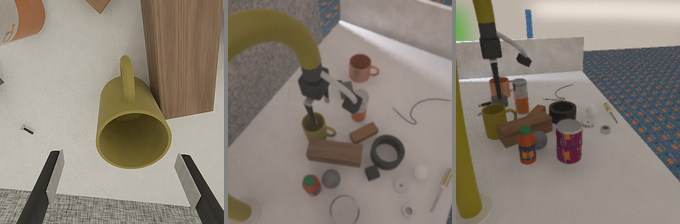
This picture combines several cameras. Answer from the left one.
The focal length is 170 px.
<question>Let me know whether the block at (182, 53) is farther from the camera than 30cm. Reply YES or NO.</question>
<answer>NO</answer>
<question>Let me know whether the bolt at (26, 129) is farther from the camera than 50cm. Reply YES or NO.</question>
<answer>NO</answer>
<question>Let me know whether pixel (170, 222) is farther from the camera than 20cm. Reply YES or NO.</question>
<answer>YES</answer>
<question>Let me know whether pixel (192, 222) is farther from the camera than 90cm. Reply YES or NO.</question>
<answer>NO</answer>
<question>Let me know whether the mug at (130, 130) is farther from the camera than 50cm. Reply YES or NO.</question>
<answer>NO</answer>
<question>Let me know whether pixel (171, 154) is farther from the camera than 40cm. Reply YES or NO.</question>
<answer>NO</answer>
